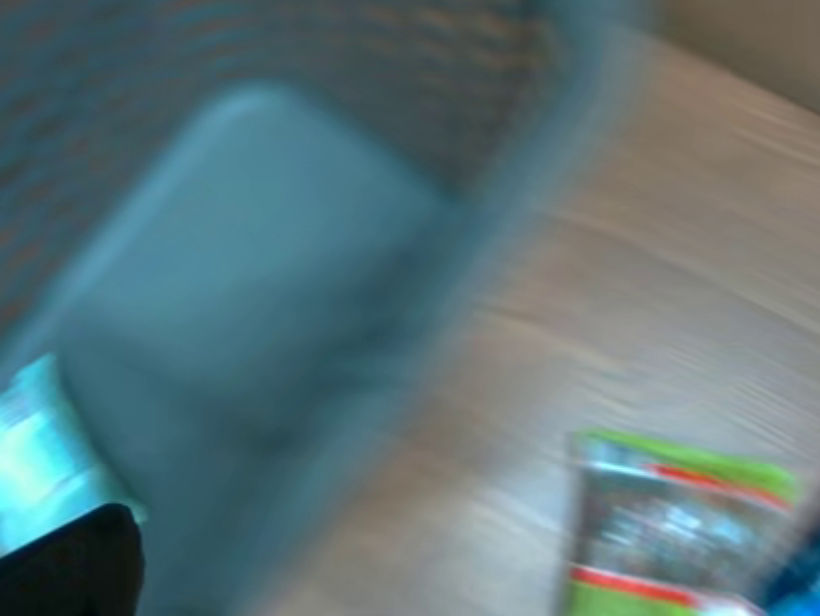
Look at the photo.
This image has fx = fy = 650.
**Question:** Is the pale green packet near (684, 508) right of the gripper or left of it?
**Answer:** My answer: right.

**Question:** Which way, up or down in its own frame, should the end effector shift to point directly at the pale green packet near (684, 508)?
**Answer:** It's down.

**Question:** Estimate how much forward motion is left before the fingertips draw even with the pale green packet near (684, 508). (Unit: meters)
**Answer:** I'd say 0.277 meters.

